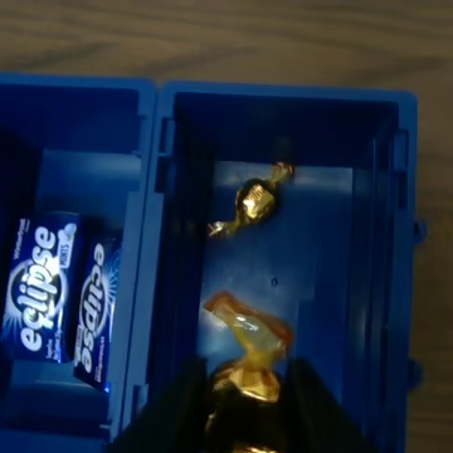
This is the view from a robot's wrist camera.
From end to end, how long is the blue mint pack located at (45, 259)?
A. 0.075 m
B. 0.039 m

A

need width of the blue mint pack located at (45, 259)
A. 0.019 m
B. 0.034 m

B

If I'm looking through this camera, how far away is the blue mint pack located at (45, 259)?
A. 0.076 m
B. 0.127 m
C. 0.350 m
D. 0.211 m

D

